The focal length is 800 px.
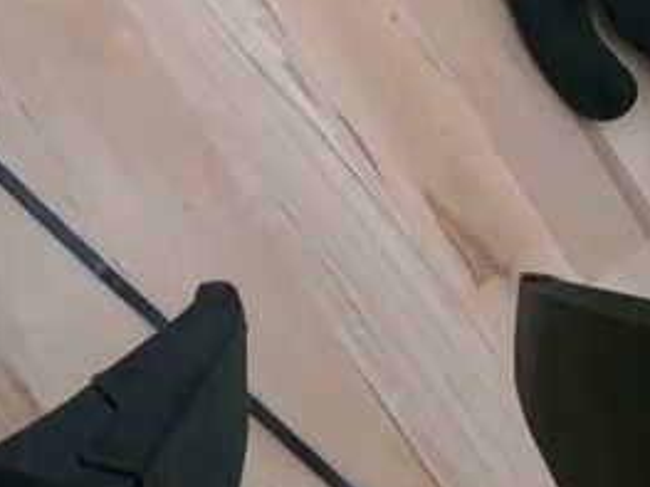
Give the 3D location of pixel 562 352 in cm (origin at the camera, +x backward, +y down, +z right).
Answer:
(-9.5, 1.2, 2.8)

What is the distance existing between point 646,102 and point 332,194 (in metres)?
0.14

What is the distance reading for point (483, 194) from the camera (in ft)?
0.96

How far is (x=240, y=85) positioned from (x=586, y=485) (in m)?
0.21

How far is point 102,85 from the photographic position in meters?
0.26

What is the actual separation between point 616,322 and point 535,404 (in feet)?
0.08

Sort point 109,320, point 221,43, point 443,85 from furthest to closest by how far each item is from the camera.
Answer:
point 443,85 → point 221,43 → point 109,320

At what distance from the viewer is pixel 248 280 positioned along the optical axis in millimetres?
265

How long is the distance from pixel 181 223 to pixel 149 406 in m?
0.19

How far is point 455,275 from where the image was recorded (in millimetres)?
286

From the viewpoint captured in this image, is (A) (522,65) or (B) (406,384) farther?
(A) (522,65)

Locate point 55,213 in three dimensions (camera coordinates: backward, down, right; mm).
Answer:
(-251, -10, -85)

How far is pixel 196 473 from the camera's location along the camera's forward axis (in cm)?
7.6

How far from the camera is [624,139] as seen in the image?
1.025ft

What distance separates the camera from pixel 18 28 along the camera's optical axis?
0.25m

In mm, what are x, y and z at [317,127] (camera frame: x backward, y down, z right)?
(-279, -41, -3)

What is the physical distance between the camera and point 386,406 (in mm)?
273

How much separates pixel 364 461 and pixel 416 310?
5.3cm

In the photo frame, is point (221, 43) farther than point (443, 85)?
No

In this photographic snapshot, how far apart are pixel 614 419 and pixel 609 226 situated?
0.773 feet

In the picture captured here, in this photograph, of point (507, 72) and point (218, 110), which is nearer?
point (218, 110)

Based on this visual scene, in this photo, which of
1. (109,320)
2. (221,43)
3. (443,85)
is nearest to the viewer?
(109,320)

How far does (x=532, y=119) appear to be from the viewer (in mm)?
302
